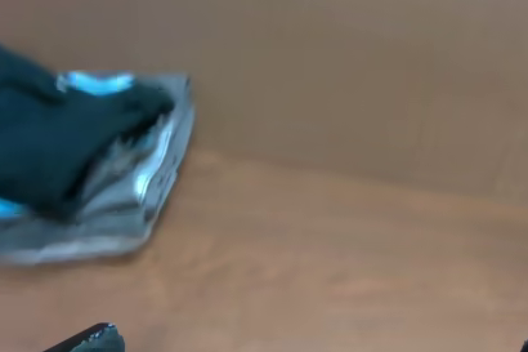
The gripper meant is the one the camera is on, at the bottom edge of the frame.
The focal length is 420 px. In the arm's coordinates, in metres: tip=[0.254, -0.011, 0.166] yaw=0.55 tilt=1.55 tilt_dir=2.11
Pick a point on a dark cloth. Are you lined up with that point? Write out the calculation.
Dark cloth: at (12, 133)
Spot straight below the gripper: below the picture
Gap right in the picture: about -0.228 m
Gap up in the picture: about 0.237 m
Picture right, in the arm's axes = (cos(yaw), sin(yaw)) = (cos(0.55), sin(0.55)) = (0.853, 0.523)
Picture up, in the arm's axes = (-sin(yaw), cos(yaw)) = (-0.523, 0.853)
Move = gap right * picture right + gap up * picture up = -0.228 * (0.853, 0.523) + 0.237 * (-0.523, 0.853) = (-0.318, 0.083) m
Goal = tip + move = (0.254, -0.011) + (-0.318, 0.083) = (-0.064, 0.072) m
Length of the move = sqrt((-0.318)^2 + 0.083^2) = 0.329 m
Lined up (within 0.02 m)? 0.329 >= 0.02, so no
